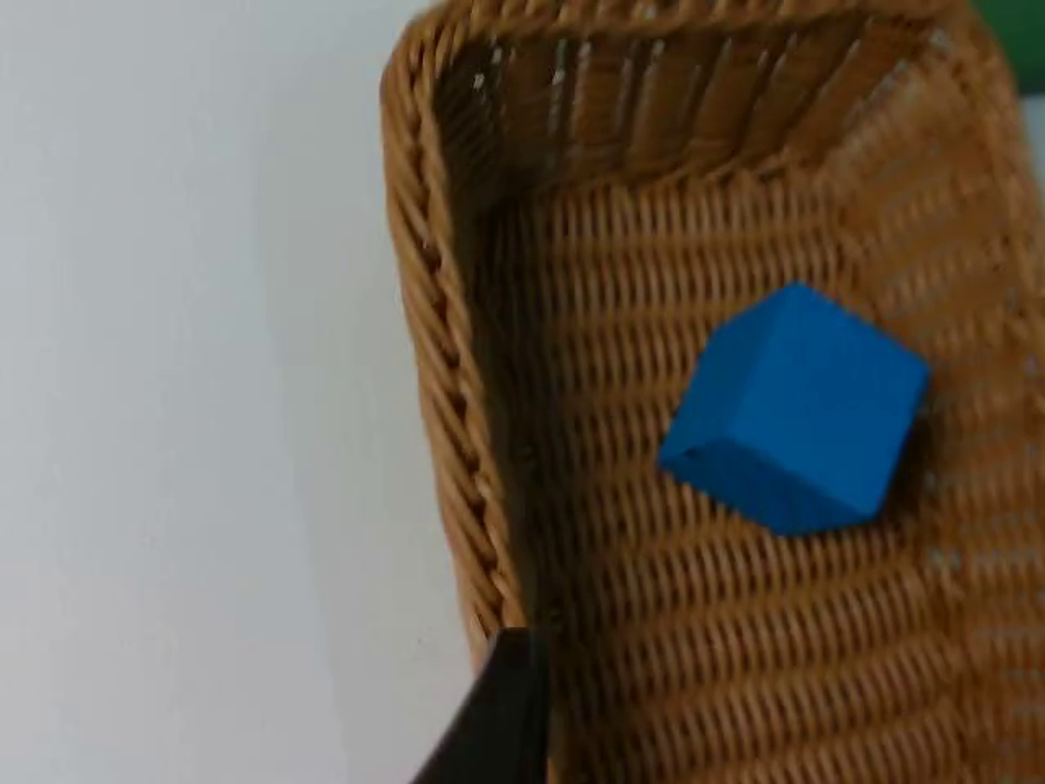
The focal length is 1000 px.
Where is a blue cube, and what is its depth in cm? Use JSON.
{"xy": [794, 410], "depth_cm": 28.1}
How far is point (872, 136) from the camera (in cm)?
34.4
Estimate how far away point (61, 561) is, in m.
0.283
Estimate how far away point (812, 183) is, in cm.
36.4
